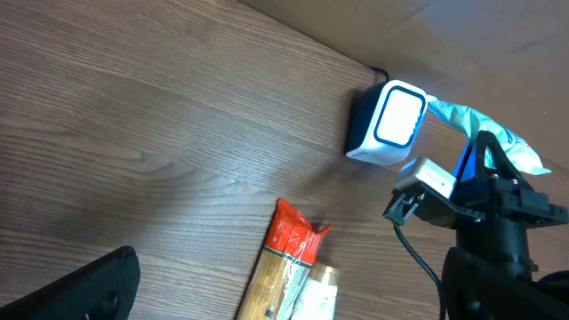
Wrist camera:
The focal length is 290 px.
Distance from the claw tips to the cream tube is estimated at 13.9 inches.
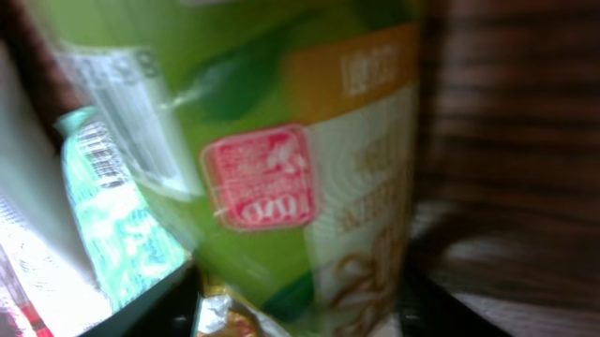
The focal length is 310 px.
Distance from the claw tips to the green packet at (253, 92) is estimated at 2.5 inches.
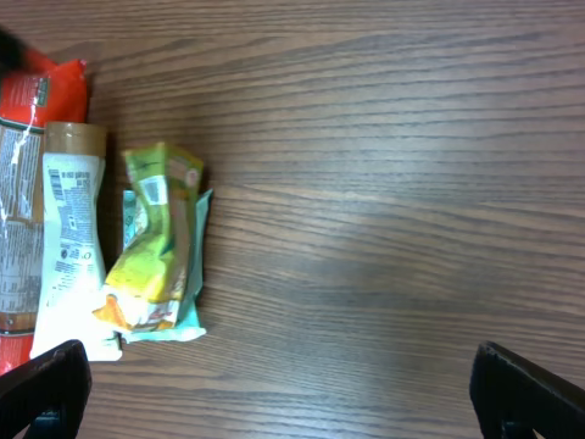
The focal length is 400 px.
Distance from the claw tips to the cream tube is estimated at 11.4 inches.
